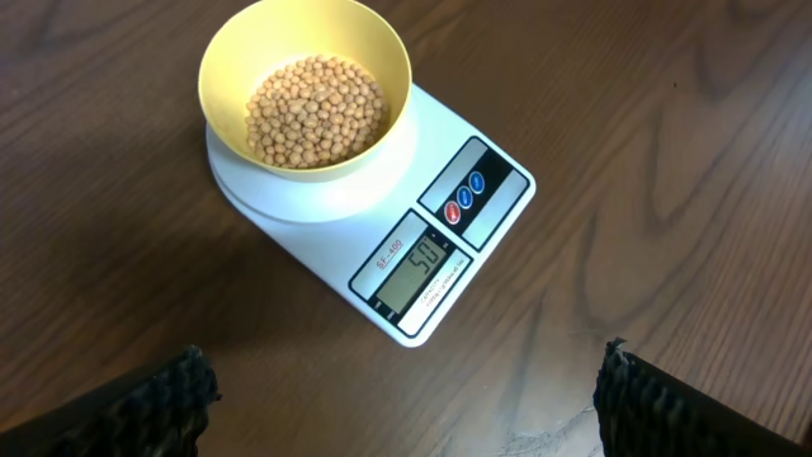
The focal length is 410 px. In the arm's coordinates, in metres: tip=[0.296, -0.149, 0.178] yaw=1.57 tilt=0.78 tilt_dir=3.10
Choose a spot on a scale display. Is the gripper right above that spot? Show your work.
Scale display: pixel (421, 267)
Going straight down, the gripper lands at: (393, 371)
Gap right in the image ≈ 0.017 m
Gap up in the image ≈ 0.065 m
Image right, in the arm's axes = (cos(yaw), sin(yaw)) = (cos(1.57), sin(1.57)) = (0.001, 1.000)
Image up, in the arm's axes = (-sin(yaw), cos(yaw)) = (-1.000, 0.001)
Move = gap right × image right + gap up × image up = 0.017 × (0.001, 1.000) + 0.065 × (-1.000, 0.001) = (-0.065, 0.017) m
Target = tip + move = (0.296, -0.149) + (-0.065, 0.017) = (0.231, -0.132) m
Length of the move = √((-0.065)² + 0.017²) = 0.067 m
Lined up (within 0.02 m)? 0.067 ≥ 0.02, so no
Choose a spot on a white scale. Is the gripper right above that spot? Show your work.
White scale: pixel (381, 216)
Going straight down, the gripper lands at: (393, 371)
Gap right in the image ≈ -0.011 m
Gap up in the image ≈ 0.097 m
Image right, in the arm's axes = (cos(yaw), sin(yaw)) = (cos(1.57), sin(1.57)) = (0.001, 1.000)
Image up, in the arm's axes = (-sin(yaw), cos(yaw)) = (-1.000, 0.001)
Move = gap right × image right + gap up × image up = -0.011 × (0.001, 1.000) + 0.097 × (-1.000, 0.001) = (-0.097, -0.011) m
Target = tip + move = (0.296, -0.149) + (-0.097, -0.011) = (0.199, -0.160) m
Length of the move = √((-0.097)² + (-0.011)²) = 0.098 m
Lined up (within 0.02 m)? 0.098 ≥ 0.02, so no
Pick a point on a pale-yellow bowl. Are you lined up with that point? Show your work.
Pale-yellow bowl: pixel (305, 89)
Going straight down, the gripper lands at: (393, 371)
Gap right in the image ≈ -0.062 m
Gap up in the image ≈ 0.173 m
Image right, in the arm's axes = (cos(yaw), sin(yaw)) = (cos(1.57), sin(1.57)) = (0.001, 1.000)
Image up, in the arm's axes = (-sin(yaw), cos(yaw)) = (-1.000, 0.001)
Move = gap right × image right + gap up × image up = -0.062 × (0.001, 1.000) + 0.173 × (-1.000, 0.001) = (-0.173, -0.062) m
Target = tip + move = (0.296, -0.149) + (-0.173, -0.062) = (0.123, -0.211) m
Length of the move = √((-0.173)² + (-0.062)²) = 0.184 m
Lined up (within 0.02 m)? 0.184 ≥ 0.02, so no
